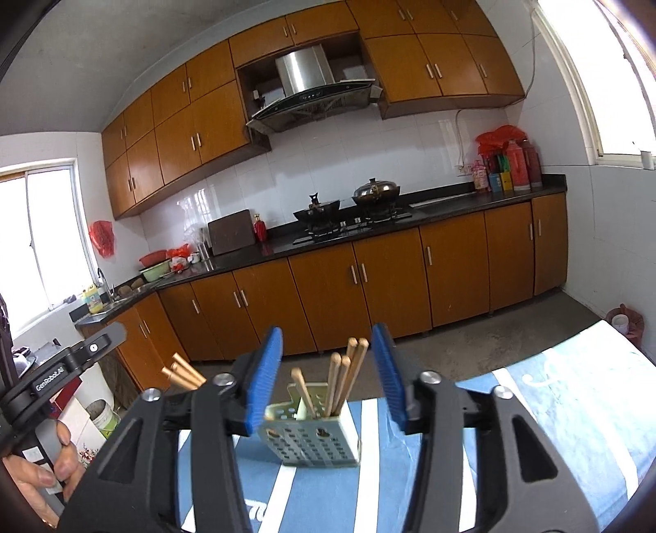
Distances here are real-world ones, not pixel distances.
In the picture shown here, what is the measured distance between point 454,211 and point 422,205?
0.44 m

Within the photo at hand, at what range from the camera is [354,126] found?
5.498 ft

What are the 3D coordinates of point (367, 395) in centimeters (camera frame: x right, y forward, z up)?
(20.4, 118.0, -67.0)

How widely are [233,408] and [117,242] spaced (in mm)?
2584

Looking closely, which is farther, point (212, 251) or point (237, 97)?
point (212, 251)

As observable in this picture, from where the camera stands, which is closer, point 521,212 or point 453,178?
point 521,212

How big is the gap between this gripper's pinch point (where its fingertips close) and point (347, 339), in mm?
1494

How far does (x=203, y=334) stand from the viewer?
66.18 inches

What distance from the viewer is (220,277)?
151.3 cm

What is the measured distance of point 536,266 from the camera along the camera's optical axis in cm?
123.8

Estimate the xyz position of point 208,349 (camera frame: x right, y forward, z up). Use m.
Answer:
(-0.913, 1.722, -0.636)

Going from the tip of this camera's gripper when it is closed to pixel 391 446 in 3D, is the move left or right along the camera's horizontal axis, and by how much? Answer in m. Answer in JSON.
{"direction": "right", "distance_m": 0.098}

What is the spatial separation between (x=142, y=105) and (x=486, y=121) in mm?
2870

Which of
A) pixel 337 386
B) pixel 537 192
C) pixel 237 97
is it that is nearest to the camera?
pixel 337 386

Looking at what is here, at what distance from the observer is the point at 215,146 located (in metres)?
1.46

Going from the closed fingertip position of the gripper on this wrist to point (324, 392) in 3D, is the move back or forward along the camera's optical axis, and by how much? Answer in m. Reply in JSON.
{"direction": "forward", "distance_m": 0.174}

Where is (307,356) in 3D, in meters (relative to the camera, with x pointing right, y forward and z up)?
(-0.141, 1.662, -0.616)

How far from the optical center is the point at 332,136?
1.72 metres

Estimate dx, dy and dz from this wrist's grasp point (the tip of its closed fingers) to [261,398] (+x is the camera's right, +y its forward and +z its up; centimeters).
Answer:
(-2.5, -4.9, -1.1)

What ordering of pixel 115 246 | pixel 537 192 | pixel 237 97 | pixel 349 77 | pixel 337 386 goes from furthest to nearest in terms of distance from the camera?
pixel 115 246 > pixel 349 77 > pixel 237 97 > pixel 537 192 > pixel 337 386

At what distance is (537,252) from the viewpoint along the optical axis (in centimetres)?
121.2

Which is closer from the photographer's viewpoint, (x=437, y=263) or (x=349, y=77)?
(x=437, y=263)

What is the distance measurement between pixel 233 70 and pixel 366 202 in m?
1.35

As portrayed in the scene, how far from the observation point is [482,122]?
4.946 feet

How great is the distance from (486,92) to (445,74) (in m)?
0.31

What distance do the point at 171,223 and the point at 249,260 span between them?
1254 millimetres

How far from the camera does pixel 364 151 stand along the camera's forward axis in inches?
67.80
